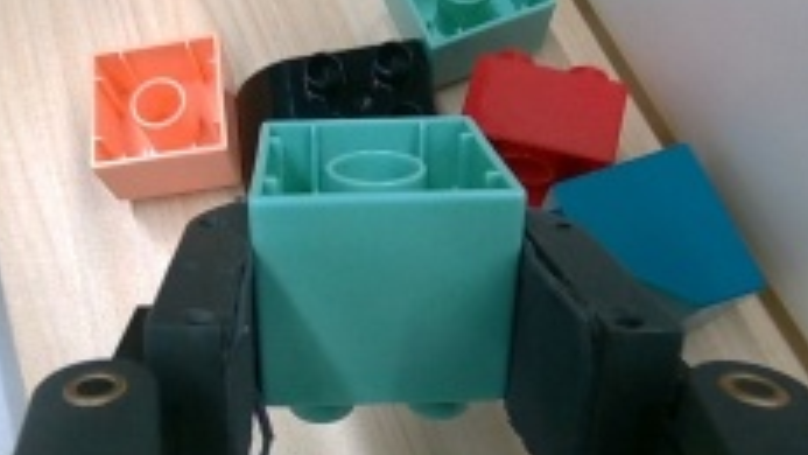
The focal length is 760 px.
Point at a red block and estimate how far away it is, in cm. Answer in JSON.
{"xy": [543, 110], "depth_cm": 15.5}
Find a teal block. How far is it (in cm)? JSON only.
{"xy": [386, 257], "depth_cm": 9.0}
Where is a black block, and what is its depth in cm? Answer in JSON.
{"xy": [341, 85], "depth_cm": 17.5}
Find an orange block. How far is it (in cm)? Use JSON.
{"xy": [159, 113], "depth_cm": 18.4}
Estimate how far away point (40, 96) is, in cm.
20.8
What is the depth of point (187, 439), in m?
0.075
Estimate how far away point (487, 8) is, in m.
0.183
